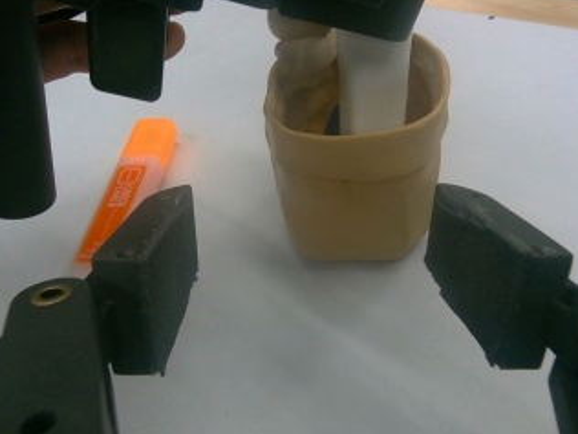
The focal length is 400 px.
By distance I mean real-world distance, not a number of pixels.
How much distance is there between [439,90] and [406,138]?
0.092ft

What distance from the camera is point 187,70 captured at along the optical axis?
1.069ft

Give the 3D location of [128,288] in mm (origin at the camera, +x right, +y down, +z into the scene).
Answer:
(-28, 13, 70)

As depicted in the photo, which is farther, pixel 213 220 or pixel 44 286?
pixel 213 220

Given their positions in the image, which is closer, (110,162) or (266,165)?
(266,165)

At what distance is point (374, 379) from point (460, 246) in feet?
0.265

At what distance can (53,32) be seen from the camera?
13.7 cm

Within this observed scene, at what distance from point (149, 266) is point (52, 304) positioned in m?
0.016

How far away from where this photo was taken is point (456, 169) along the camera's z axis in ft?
0.703

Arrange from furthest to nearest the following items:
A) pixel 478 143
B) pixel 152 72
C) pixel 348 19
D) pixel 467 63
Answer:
1. pixel 467 63
2. pixel 478 143
3. pixel 152 72
4. pixel 348 19

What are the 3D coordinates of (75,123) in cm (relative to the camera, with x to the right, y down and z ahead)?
(-16.0, -7.0, 29.4)

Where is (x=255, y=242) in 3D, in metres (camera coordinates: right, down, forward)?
(-0.017, 0.013, 0.199)

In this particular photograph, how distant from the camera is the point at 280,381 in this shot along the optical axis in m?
0.152

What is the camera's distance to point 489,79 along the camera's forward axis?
262 millimetres

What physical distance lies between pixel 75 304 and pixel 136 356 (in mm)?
16

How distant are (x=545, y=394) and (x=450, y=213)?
0.094 m

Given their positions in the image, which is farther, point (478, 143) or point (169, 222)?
point (478, 143)

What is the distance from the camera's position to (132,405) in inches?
6.03

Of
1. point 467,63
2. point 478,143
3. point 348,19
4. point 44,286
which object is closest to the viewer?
point 44,286

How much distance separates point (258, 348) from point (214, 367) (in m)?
0.019

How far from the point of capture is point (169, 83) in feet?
1.037

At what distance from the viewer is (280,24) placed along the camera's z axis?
0.148m

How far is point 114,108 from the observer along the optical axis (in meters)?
0.300
